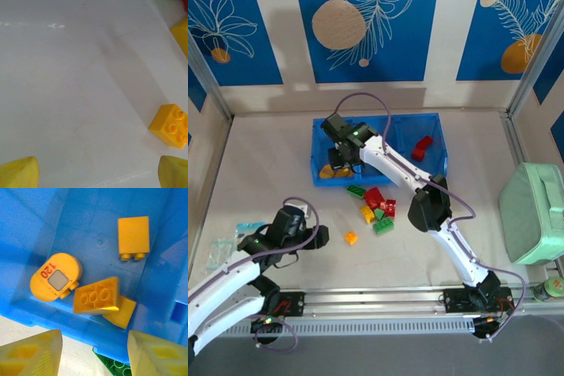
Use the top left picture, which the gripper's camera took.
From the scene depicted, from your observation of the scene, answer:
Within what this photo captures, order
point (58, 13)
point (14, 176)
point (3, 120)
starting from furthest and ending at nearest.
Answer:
point (58, 13), point (3, 120), point (14, 176)

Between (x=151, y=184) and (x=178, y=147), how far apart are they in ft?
0.147

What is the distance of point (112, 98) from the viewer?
16.7 cm

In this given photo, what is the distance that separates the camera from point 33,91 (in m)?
0.145

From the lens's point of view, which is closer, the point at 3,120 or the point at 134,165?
the point at 3,120

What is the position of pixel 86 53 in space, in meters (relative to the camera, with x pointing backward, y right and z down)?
(-0.165, -0.006, -0.037)

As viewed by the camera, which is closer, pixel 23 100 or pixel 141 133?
pixel 23 100

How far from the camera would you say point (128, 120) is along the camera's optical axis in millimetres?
170

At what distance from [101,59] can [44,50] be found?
0.170 ft

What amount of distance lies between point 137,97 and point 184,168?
0.107 m

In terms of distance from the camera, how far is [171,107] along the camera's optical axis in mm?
171

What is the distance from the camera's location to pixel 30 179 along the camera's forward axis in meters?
0.083

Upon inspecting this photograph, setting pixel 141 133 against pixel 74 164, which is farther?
pixel 141 133

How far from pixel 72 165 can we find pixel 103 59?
0.324 feet

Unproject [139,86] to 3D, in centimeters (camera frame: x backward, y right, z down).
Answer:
(-17.9, 4.5, -0.7)

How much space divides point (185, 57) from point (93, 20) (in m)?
0.113

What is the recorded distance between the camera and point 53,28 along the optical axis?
157 millimetres

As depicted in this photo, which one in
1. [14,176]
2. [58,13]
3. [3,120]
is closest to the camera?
[14,176]

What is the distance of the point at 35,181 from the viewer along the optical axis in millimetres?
90

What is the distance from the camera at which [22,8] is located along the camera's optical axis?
151 mm

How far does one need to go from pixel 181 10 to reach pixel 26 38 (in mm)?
180

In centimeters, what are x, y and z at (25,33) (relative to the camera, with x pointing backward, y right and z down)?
(-14.9, -5.7, -5.0)

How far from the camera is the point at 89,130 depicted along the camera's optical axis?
0.156 m
